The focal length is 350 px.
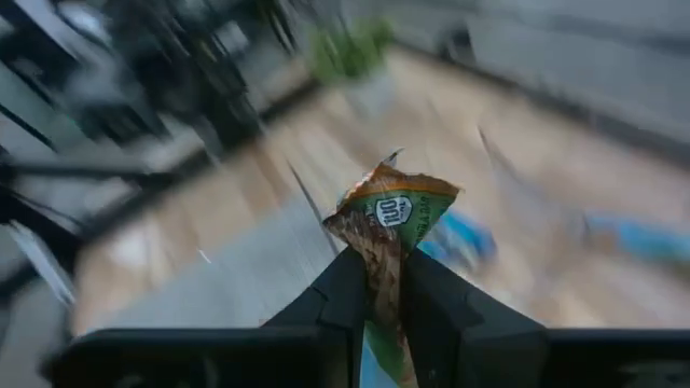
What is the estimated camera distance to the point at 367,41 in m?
0.477

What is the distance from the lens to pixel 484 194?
41.5 cm

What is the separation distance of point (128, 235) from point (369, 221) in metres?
0.674

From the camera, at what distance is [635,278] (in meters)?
0.305

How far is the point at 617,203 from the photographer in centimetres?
34.9

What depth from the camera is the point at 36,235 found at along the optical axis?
22.82 inches

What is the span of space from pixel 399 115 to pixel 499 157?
0.187 meters

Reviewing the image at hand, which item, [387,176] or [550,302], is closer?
[387,176]

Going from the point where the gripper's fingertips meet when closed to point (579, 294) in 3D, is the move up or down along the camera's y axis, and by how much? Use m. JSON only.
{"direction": "down", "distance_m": 0.071}

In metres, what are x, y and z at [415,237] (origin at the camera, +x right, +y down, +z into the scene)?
(0.018, 0.011, 0.092)

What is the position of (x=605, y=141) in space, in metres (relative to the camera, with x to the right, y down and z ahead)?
(0.295, -0.062, 0.395)

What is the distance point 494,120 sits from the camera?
0.481 m

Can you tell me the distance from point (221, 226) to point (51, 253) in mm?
309

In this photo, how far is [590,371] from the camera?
3.6 centimetres

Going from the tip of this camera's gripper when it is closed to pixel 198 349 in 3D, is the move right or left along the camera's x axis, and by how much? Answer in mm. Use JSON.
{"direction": "left", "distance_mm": 25}

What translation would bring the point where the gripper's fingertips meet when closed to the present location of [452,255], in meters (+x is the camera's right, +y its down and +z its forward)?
(0.099, 0.043, 0.254)

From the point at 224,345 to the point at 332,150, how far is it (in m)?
0.545

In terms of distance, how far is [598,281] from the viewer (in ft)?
1.045

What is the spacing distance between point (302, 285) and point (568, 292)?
27.9cm

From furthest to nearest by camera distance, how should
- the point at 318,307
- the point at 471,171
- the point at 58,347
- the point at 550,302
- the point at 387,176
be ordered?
the point at 58,347, the point at 471,171, the point at 550,302, the point at 387,176, the point at 318,307

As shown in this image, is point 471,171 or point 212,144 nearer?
point 471,171

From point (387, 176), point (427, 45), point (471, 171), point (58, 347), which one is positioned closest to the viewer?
point (387, 176)

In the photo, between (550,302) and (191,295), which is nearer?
(550,302)

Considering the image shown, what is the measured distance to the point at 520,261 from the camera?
351 millimetres

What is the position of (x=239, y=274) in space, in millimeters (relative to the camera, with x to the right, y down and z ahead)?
(-143, 105, 472)

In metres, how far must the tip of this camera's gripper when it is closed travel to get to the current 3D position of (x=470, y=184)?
0.354

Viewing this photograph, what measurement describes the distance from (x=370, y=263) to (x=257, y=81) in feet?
2.794
